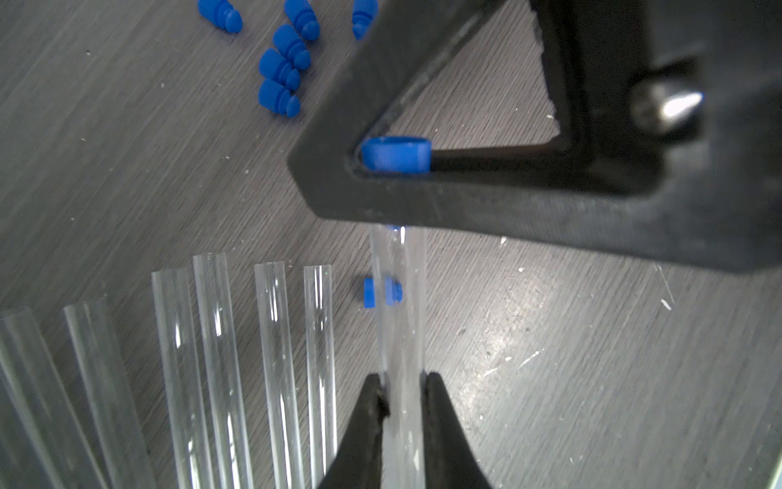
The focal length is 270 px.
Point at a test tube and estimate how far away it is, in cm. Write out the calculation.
Location: (210, 265)
Edge pixels: (206, 374), (238, 370)
Apparent size = √((238 − 206)² + (374 − 370)²) = 32 px
True size ≈ 1.8 cm
Distance from the camera = focal length × true size ÷ apparent size = 270 × 1.8 ÷ 32 = 15.2 cm
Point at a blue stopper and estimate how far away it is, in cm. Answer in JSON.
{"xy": [286, 39], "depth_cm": 16.0}
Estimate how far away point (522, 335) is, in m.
0.17
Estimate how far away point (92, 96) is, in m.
0.16
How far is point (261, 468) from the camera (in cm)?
15.5
